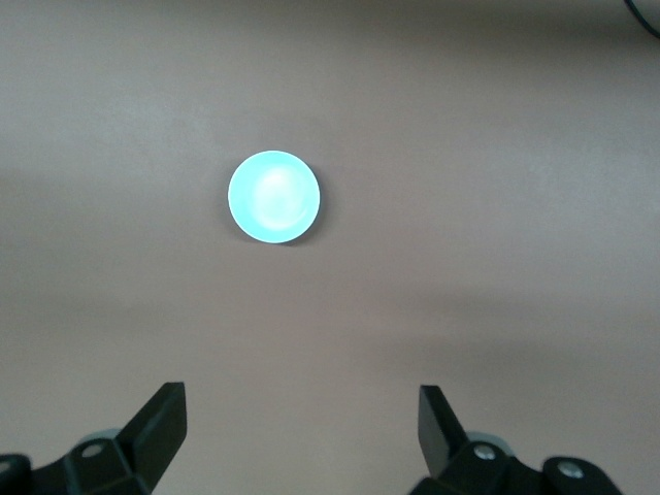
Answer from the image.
The distance separating the blue bowl @ (274, 197) and pixel (208, 408) is roughly 339 mm.
The distance separating pixel (471, 200) and pixel (602, 449) is roughly 443 mm.
The distance separating pixel (301, 24) and pixel (153, 100) is roughly 230 mm.
The distance separating pixel (192, 336) and pixel (219, 127) is roughly 307 mm.
The z-distance from the camera to the blue bowl @ (274, 197) is 560 mm.
